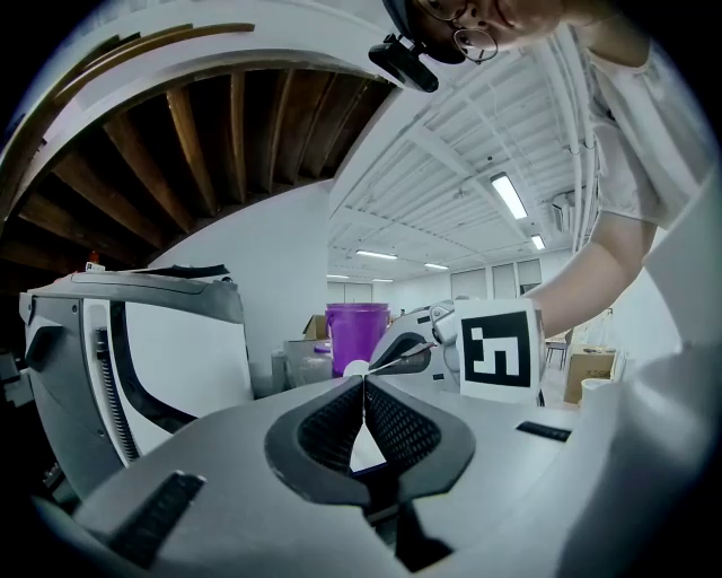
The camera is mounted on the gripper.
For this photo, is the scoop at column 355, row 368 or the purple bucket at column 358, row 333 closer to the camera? The scoop is nearer.
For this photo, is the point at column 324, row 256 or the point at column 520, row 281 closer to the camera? The point at column 324, row 256 is nearer.
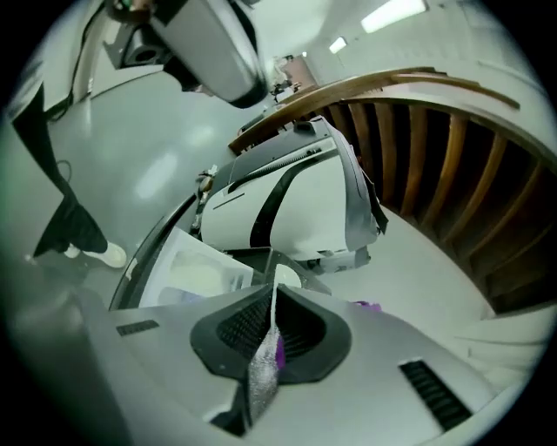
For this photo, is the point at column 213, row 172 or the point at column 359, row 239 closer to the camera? The point at column 359, row 239 is nearer.
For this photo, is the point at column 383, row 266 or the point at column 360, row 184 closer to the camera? The point at column 360, row 184 is nearer.
